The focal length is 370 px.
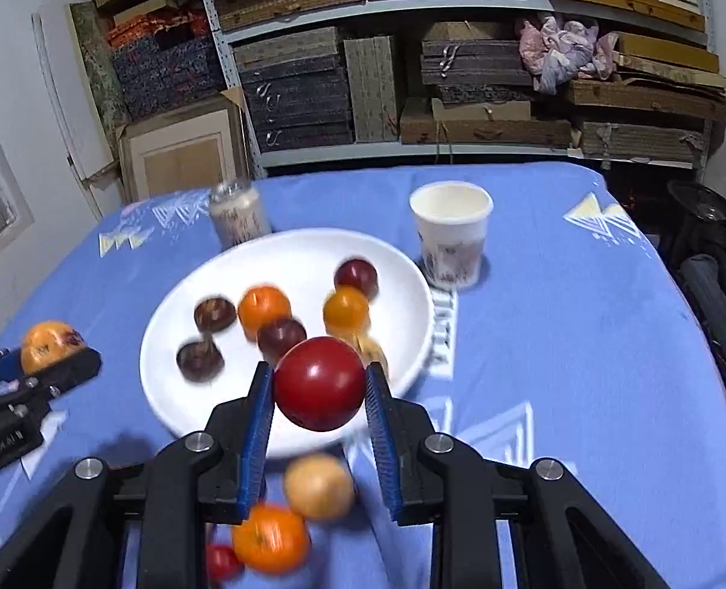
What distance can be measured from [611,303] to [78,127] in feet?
5.789

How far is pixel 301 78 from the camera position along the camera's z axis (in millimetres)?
1149

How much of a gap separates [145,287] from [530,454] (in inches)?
17.97

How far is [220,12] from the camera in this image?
964 millimetres

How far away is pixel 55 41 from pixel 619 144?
2.156 meters

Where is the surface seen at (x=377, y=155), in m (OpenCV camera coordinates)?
(0.059, -0.506, 1.294)

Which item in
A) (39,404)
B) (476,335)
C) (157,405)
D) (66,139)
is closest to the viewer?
(39,404)

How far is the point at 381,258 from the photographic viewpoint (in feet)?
1.159

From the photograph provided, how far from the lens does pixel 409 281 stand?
1.059ft

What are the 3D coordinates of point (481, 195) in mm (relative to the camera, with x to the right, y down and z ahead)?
(108, -87, 315)

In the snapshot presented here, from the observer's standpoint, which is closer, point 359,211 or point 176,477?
point 176,477

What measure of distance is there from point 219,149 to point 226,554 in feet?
4.411

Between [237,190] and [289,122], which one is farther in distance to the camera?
[289,122]

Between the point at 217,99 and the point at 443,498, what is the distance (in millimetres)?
1420

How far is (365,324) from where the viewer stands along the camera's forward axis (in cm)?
30.5

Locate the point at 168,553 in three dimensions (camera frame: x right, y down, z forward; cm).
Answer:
(-3.1, 4.5, 4.5)

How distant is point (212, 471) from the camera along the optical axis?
0.071 meters

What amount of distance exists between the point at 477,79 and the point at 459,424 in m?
1.167

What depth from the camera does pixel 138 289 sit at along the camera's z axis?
0.417m

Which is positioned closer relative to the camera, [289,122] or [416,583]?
[416,583]

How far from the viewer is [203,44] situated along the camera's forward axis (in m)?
1.108

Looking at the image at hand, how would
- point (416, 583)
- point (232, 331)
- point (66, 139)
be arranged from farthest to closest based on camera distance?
point (66, 139) > point (232, 331) > point (416, 583)

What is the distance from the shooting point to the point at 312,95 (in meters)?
1.188
